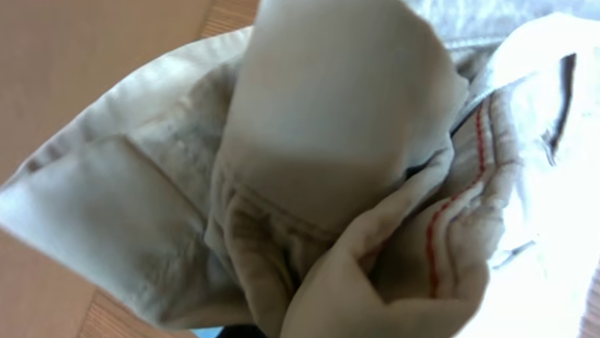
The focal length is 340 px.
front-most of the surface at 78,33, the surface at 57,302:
surface at 78,33
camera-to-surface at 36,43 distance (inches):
10.3
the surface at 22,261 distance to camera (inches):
12.3
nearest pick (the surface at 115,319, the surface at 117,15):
surface at 117,15
